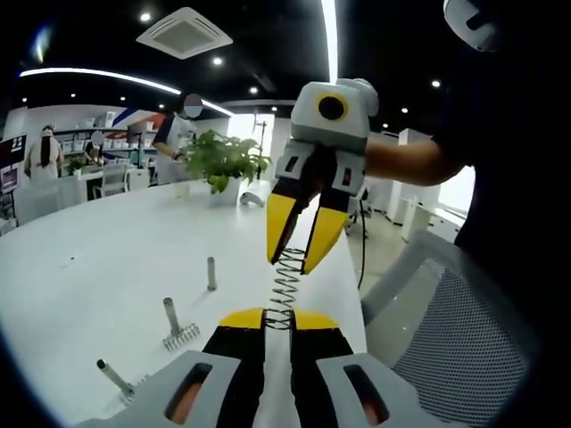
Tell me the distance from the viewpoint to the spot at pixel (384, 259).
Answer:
The camera is 251 centimeters from the spot at pixel (384, 259).
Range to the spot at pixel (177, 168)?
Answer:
Roughly 127 centimeters from the viewpoint.
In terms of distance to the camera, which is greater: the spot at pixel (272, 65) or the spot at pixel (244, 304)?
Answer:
It would be the spot at pixel (272, 65).
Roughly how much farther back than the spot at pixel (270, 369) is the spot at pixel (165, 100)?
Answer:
That's about 346 centimeters.
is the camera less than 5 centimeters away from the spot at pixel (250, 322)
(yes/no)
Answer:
no
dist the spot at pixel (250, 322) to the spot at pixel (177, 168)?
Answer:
That's roughly 150 centimeters.
